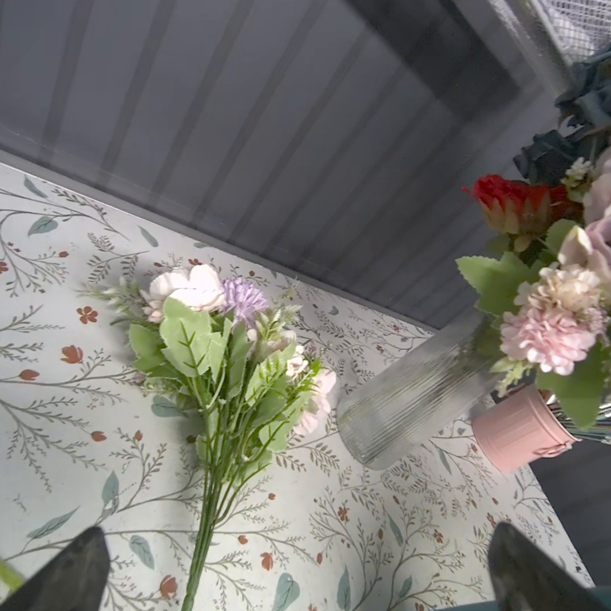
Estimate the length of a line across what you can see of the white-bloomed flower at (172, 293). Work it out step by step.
Physical size: about 5.6 cm
Endpoints: (144, 300), (221, 284)
Size in pixels = sqrt((221 - 144)^2 + (300 - 284)^2) = 79 px
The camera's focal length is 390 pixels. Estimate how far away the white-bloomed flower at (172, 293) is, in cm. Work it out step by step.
Distance from the camera = focal length * physical size / size in pixels = 390 * 5.6 / 79 = 27.6 cm
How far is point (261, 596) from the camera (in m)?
0.275
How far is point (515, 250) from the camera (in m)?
0.292
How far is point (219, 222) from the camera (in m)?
0.507
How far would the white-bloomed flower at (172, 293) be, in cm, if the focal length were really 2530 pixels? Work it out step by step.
Distance from the camera = focal length * physical size / size in pixels = 2530 * 5.6 / 79 = 179.3 cm
